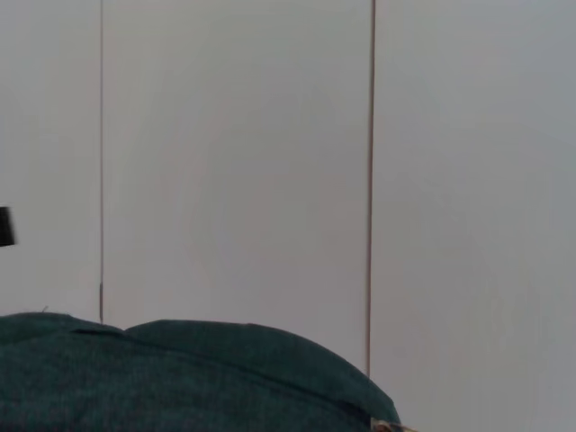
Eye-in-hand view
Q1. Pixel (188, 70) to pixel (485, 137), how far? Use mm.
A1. 330

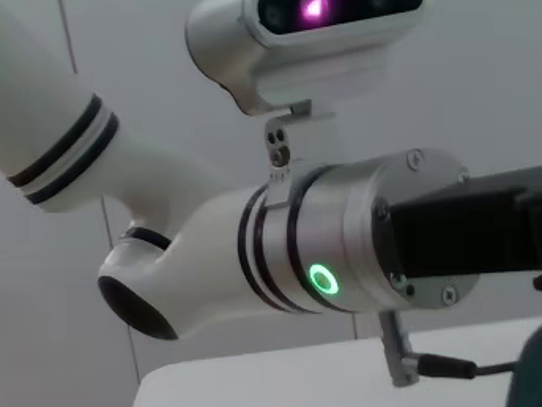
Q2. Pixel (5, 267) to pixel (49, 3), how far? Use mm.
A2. 424

